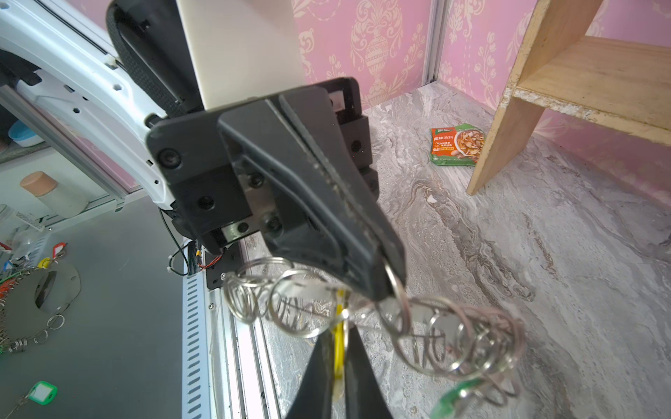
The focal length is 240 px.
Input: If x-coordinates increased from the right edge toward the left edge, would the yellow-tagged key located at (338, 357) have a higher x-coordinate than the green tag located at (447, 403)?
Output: yes
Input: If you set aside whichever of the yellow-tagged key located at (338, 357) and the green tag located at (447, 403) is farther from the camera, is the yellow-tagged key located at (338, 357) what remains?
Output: yes
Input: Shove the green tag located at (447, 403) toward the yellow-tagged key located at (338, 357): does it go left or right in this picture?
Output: left
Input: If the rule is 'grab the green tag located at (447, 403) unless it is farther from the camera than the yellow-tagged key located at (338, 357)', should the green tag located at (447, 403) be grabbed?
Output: no
